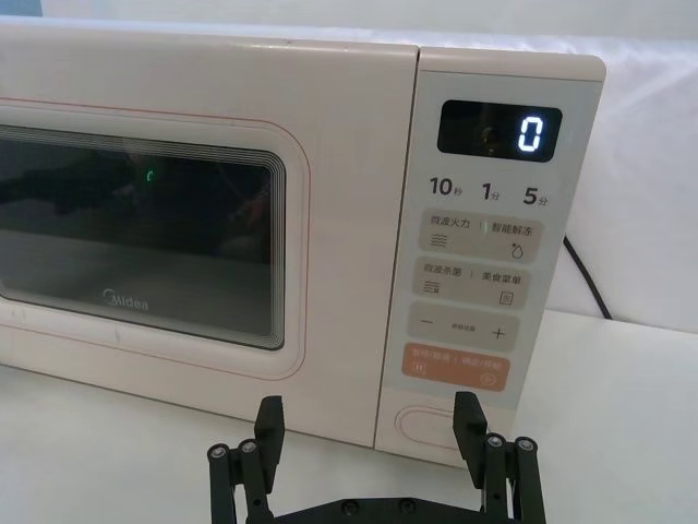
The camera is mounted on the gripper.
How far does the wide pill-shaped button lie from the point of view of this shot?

Approximately 10.3 inches.

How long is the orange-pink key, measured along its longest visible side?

Approximately 2.3 inches.

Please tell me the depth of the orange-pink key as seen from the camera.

Approximately 9.6 inches.

